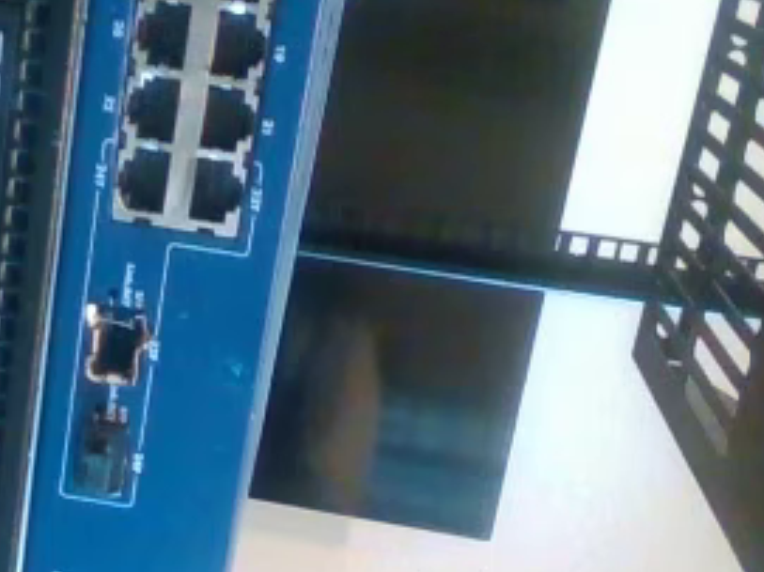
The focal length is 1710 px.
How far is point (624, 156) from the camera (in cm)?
252.5
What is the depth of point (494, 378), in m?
2.810
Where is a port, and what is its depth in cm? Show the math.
Position in the image: (122, 331)
Opposite edges: (116, 308), (116, 384)
Apparent size = 384 - 308 = 76 px
Real size ≈ 1.6 cm
Depth = focal length · real size / apparent size = 1710 · 1.6 / 76 = 36.0 cm
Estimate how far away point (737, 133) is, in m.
0.612
